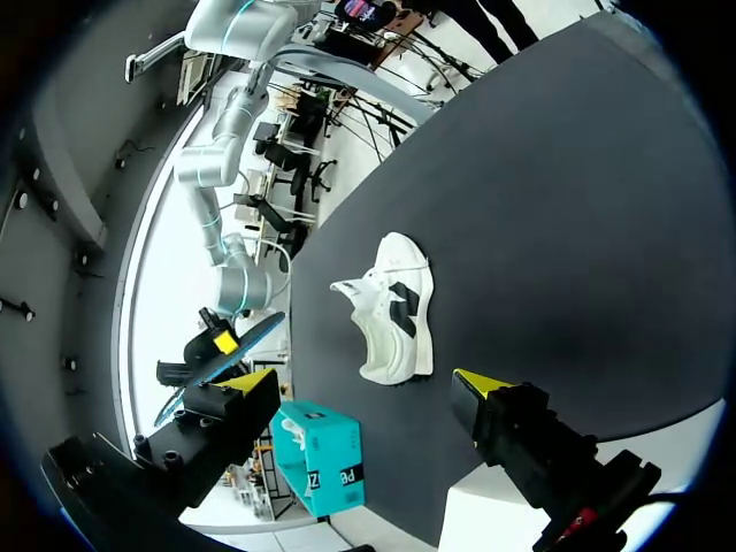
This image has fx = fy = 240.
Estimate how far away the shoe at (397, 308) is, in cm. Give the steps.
True size ≈ 14.5 cm
Edge pixels: (354, 323), (430, 297)
Size in the image = √((430 − 354)² + (323 − 297)²) = 80 px
Depth = focal length × true size ÷ size in the image = 240 × 14.5 ÷ 80 = 43.5 cm
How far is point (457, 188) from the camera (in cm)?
40.5
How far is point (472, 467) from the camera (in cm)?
28.6
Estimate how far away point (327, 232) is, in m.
0.89
